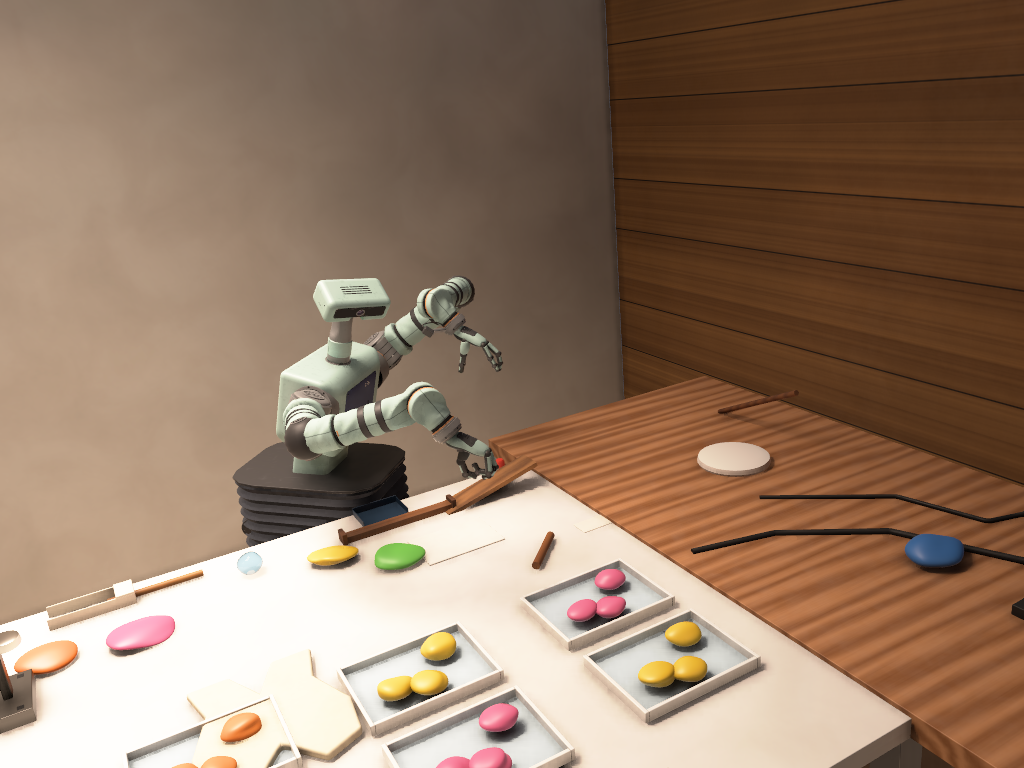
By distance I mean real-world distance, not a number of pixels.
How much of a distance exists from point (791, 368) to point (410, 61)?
6.505 ft

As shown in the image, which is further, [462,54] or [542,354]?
[542,354]

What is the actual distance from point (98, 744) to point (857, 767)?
1285 mm

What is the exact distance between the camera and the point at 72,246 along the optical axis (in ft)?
10.096

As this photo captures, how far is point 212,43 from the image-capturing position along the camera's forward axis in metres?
3.137

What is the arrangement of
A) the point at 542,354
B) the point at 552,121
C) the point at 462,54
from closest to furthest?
the point at 462,54 < the point at 552,121 < the point at 542,354

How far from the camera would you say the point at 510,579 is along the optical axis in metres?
1.897

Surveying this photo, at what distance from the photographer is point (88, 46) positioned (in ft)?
9.684

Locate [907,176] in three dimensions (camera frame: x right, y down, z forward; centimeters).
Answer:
(126.8, -66.5, 274.0)

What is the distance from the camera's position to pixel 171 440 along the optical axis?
341.4cm

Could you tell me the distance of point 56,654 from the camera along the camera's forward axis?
5.697 ft

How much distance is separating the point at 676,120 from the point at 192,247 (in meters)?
2.048

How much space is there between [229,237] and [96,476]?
3.476ft

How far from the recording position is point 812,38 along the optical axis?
9.631 feet

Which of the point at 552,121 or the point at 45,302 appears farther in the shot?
the point at 552,121

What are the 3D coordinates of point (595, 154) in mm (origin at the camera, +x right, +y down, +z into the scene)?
(395, -1086, 4044)

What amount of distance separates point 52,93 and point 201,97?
0.490 metres

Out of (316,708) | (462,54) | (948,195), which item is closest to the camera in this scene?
(316,708)

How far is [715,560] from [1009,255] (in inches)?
55.78

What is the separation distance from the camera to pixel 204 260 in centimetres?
330.8

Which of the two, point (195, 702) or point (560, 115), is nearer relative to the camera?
point (195, 702)

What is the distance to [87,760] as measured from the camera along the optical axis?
4.827ft

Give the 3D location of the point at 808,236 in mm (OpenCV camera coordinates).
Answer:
(1094, -544, 3153)
